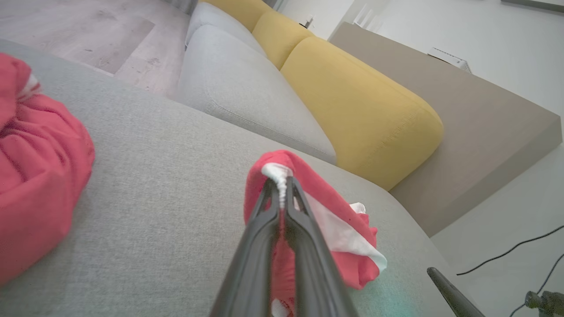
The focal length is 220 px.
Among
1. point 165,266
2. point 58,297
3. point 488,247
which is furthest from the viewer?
point 488,247

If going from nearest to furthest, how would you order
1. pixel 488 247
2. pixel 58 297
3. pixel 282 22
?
pixel 58 297 < pixel 488 247 < pixel 282 22

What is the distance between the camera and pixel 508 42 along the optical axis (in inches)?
39.50

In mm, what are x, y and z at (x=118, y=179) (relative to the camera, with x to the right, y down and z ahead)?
(-157, 11, 204)

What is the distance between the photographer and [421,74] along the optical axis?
1.056 m

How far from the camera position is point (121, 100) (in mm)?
296

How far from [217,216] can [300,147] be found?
523mm

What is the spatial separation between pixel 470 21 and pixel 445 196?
1.101 m

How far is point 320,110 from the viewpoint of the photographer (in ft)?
3.578

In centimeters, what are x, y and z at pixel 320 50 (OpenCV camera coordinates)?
(23.4, -70.2, 127.3)

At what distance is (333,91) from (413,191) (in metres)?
0.592

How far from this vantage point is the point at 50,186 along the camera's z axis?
0.117 metres

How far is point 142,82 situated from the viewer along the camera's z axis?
1057 mm

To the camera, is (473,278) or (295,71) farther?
(295,71)

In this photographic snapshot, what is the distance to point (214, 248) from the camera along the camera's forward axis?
211 millimetres

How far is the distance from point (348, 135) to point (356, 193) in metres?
0.428

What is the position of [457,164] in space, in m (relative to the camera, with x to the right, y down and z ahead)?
(0.700, -0.013, 0.837)

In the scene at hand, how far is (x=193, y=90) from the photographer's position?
62.4cm

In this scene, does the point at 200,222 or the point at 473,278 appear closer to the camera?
the point at 200,222

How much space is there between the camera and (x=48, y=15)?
0.997 metres

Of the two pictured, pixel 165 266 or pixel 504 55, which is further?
pixel 504 55

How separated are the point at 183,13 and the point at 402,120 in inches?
126.49

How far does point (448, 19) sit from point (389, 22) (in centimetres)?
46.0
